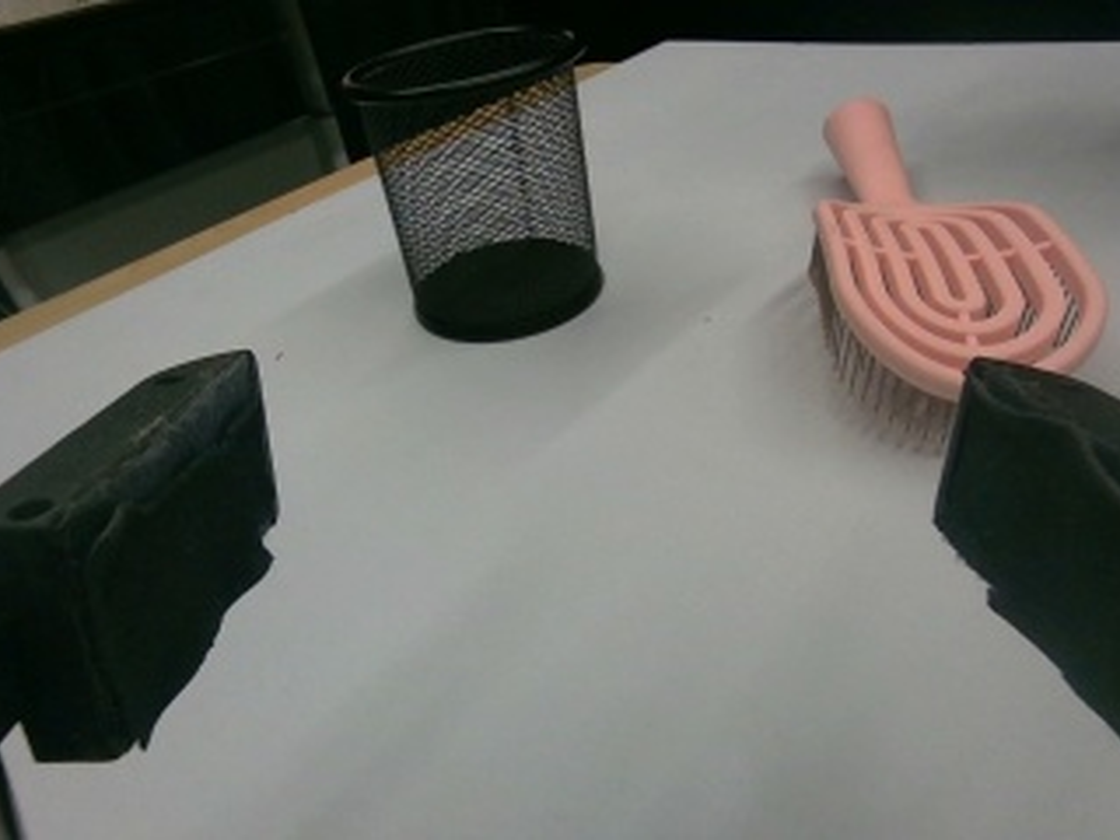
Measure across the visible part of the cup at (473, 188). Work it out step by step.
Physical size ≈ 7.6 cm
Edge pixels: (392, 213), (583, 156)
Apparent size = √((583 - 392)² + (213 - 156)²) = 199 px
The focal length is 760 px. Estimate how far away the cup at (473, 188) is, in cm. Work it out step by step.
Distance from the camera = focal length × physical size / apparent size = 760 × 7.6 / 199 = 29.0 cm
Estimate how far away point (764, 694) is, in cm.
16.8
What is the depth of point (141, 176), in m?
1.663
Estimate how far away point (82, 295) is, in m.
0.462
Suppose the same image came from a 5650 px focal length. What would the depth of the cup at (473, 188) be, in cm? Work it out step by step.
Distance from the camera = focal length × physical size / apparent size = 5650 × 7.6 / 199 = 215.8 cm
